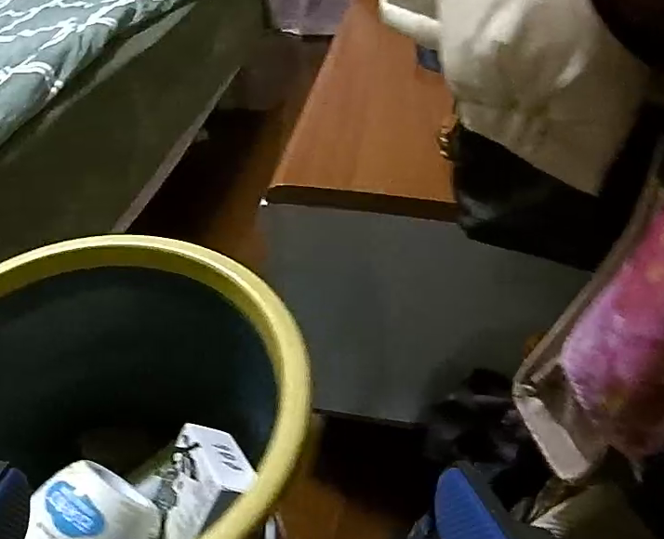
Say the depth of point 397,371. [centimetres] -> Roughly 74.2 cm.
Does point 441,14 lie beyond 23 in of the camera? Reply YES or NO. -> NO.
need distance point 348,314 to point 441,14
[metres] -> 0.465 m
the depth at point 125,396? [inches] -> Looks like 14.1 in.
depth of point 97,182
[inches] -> The depth is 40.4 in.
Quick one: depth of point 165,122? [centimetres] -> The camera is 129.7 cm from point 165,122.
